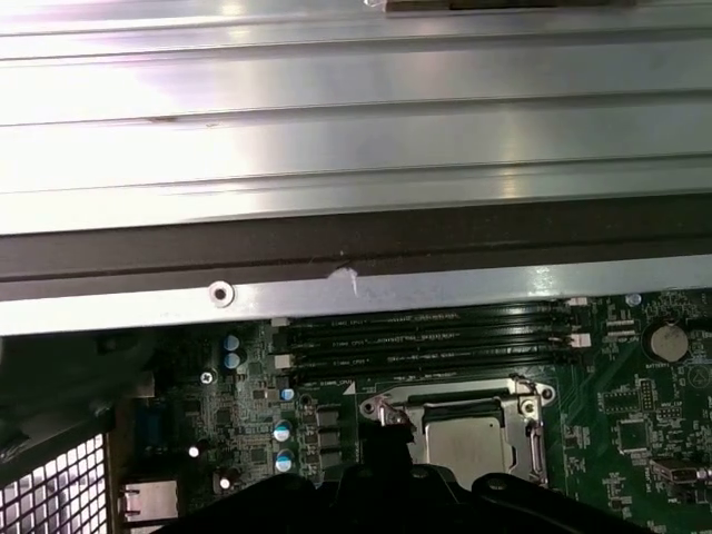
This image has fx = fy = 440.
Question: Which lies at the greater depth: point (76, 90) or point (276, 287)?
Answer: Point (76, 90).

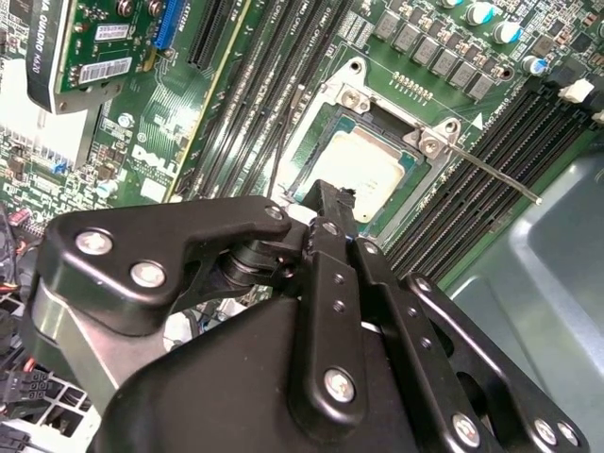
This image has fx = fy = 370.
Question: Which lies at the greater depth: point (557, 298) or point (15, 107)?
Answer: Point (15, 107).

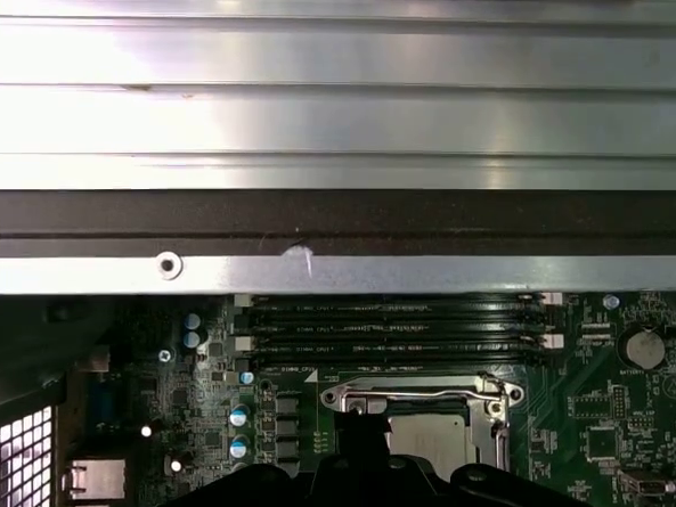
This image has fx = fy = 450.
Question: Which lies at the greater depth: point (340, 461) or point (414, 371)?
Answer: Point (414, 371).

